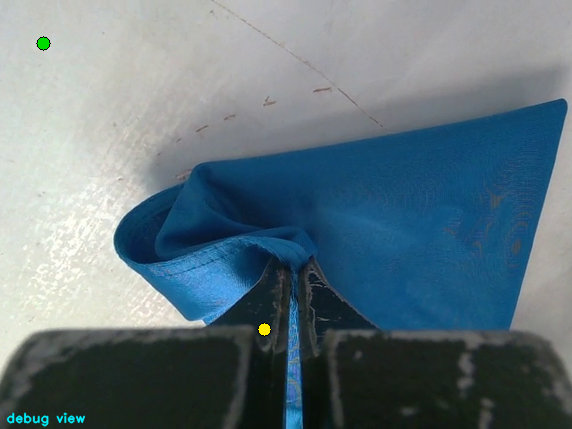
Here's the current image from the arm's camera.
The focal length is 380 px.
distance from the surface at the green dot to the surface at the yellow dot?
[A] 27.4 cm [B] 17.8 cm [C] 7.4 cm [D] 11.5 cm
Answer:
D
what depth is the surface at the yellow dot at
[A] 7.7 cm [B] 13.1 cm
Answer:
A
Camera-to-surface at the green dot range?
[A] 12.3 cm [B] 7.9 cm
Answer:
A
